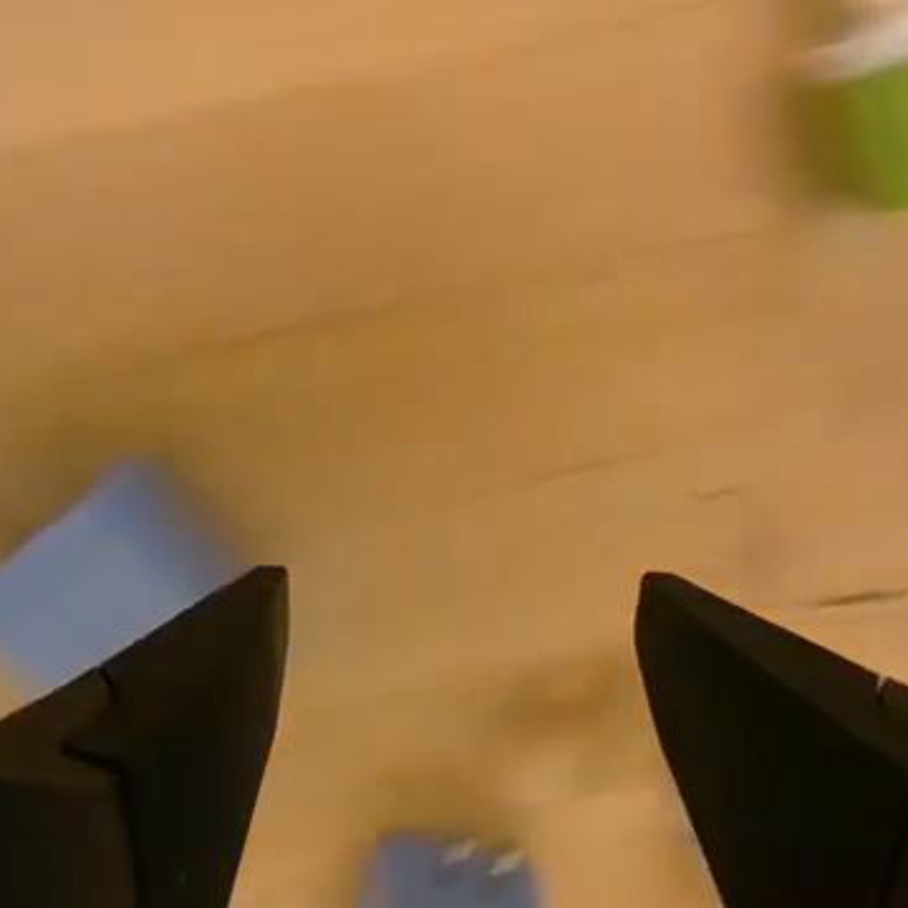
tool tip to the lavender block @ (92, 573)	8.7 cm
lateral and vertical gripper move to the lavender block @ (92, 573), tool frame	left 6.9 cm, then down 2.2 cm
